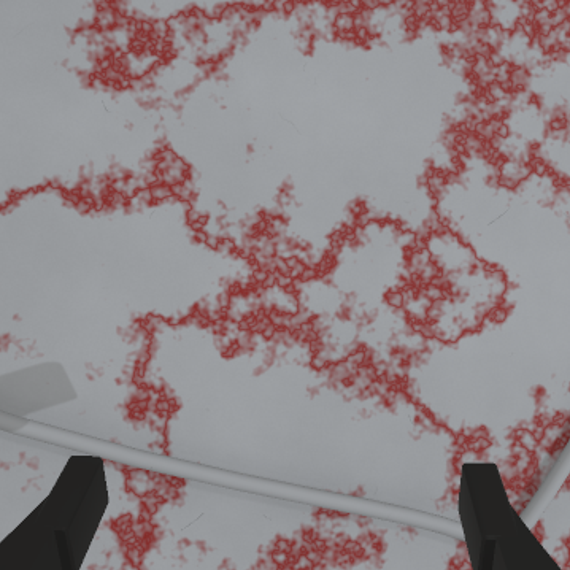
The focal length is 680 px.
gripper lateral delta to the spot at <221, 402> (inches; count right as positive) ... -1.1
the spot at <302, 177> from gripper fingertips (inches) ... 5.1
